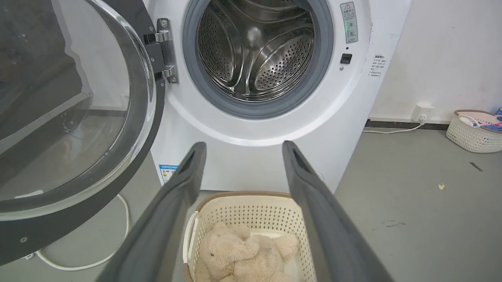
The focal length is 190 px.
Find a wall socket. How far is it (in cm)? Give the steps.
Location: (424, 109)
Edges: (418, 121), (427, 104)
Size in the image = √((427 − 418)² + (121 − 104)²) = 19 px
Actual size ≈ 10.6 cm
Distance from the camera = focal length × actual size ÷ size in the image = 190 × 10.6 ÷ 19 = 106.0 cm
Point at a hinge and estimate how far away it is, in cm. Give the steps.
Location: (164, 30)
Edges: (161, 18), (170, 82)
Size in the image = √((170 − 161)² + (82 − 18)²) = 65 px
Actual size ≈ 13.9 cm
Distance from the camera = focal length × actual size ÷ size in the image = 190 × 13.9 ÷ 65 = 40.6 cm
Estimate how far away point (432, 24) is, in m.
0.816
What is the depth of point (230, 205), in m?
0.528
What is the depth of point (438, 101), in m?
1.024
